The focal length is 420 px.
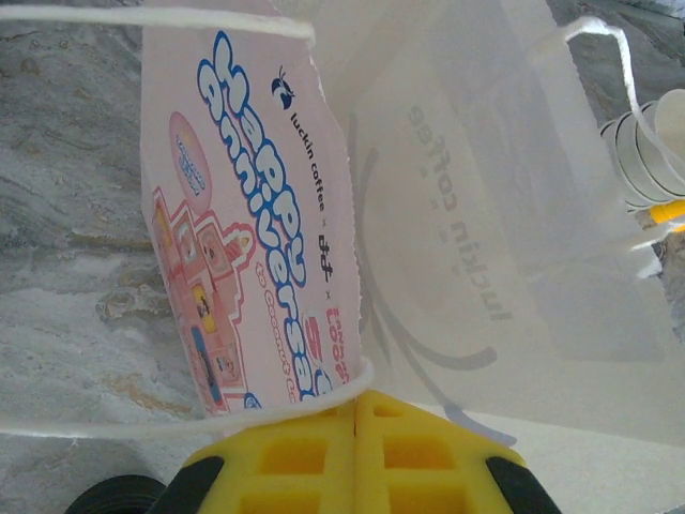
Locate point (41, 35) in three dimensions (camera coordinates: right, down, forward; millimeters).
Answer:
(-264, -191, 357)

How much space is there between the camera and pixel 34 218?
0.332 metres

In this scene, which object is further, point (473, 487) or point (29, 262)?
point (29, 262)

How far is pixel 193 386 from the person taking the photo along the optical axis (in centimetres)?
34.8

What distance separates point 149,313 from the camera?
1.140 feet

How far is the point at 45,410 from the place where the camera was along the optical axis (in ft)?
1.024

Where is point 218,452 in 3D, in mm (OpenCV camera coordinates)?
(-20, 30, 64)

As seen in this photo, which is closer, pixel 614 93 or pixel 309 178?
pixel 309 178

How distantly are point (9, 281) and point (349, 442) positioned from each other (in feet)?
1.189

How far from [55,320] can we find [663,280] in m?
0.689

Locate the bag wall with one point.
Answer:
(503,214)

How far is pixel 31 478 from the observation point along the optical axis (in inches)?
11.89

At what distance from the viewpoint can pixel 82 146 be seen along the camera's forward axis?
0.353 m

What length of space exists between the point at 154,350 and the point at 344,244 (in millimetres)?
312

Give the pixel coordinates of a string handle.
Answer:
[162,429]

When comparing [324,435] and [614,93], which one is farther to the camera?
[614,93]

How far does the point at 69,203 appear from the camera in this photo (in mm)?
342

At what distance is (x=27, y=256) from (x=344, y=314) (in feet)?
1.139

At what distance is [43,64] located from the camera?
354 millimetres
